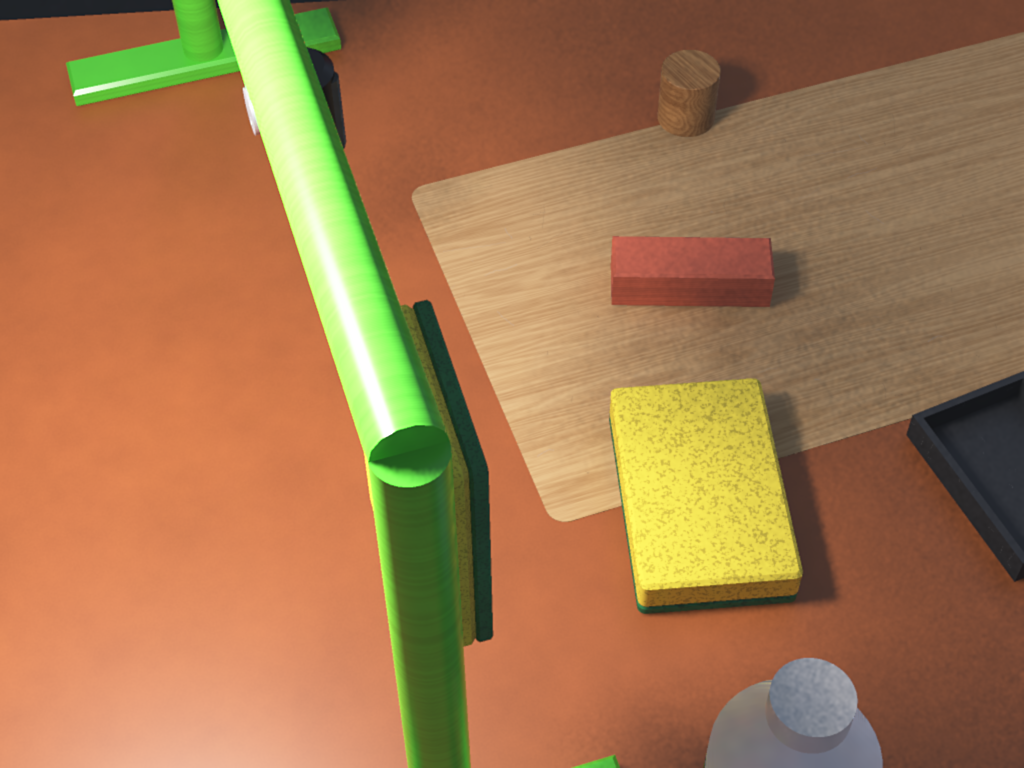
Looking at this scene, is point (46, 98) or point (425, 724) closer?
point (425, 724)

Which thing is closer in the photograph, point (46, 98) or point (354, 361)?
point (354, 361)

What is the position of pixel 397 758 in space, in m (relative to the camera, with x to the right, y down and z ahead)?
(-0.050, 0.164, 0.725)

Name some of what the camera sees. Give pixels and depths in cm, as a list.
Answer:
- sponge [702,497]: 77.6 cm

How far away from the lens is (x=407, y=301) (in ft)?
2.90

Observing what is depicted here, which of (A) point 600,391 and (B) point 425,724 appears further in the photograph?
(A) point 600,391

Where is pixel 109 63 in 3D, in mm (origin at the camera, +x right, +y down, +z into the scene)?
(-238, -190, 980)

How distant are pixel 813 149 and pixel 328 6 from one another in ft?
1.03

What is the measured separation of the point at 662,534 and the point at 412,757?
0.20 meters

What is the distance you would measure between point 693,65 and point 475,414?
25.1 centimetres

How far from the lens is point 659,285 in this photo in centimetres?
86.5

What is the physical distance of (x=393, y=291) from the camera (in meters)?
0.49

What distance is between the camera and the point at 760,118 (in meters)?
0.96

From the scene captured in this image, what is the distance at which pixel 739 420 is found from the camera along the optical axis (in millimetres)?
803

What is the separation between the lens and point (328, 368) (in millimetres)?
856

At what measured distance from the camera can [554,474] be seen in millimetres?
815

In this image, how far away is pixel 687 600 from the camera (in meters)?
0.76

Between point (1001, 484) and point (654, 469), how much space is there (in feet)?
0.56
